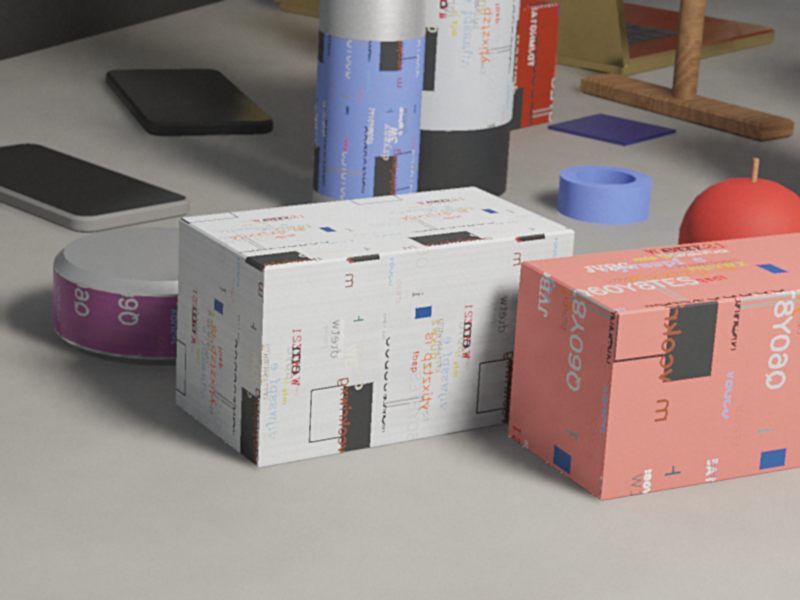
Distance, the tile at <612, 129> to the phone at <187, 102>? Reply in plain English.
Going straight from the tile at <612, 129> to the phone at <187, 102> covers 262 mm.
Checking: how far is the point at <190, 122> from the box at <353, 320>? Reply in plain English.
In the real scene, the point at <190, 122> and the box at <353, 320> are separated by 491 mm, point to point.
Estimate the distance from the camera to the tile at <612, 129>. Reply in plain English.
In camera coordinates, the tile at <612, 129> has a depth of 1220 mm.
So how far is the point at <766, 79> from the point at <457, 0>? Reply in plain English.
A string stretched from the point at <766, 79> to the point at <457, 0> would measure 472 mm.
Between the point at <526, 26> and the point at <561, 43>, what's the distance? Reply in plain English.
The vector from the point at <526, 26> to the point at <561, 43> has a length of 221 mm.
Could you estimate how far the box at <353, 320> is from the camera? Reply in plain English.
The box at <353, 320> is at a depth of 688 mm.
